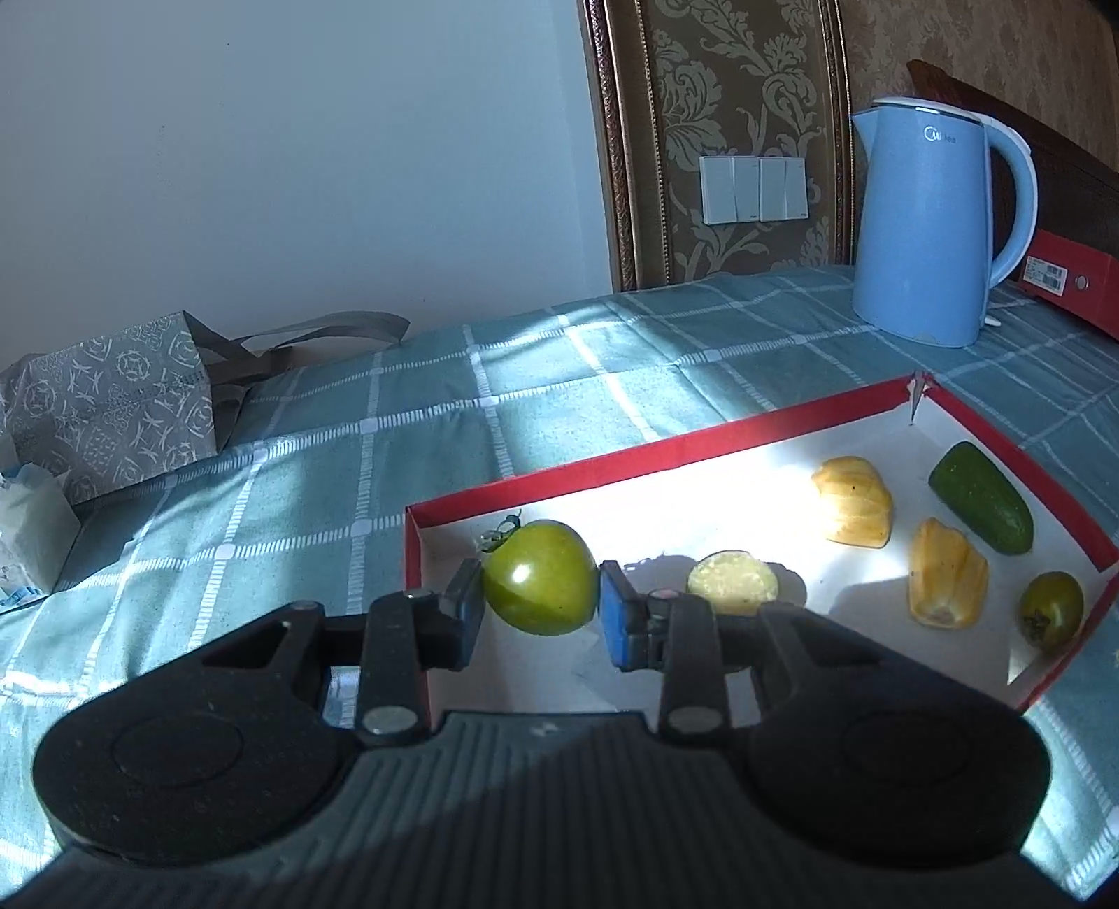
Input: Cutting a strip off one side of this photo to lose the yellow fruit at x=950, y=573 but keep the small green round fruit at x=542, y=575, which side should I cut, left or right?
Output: right
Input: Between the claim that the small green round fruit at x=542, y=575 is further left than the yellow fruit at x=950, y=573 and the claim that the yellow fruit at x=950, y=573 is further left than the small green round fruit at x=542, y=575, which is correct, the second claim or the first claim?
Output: the first claim
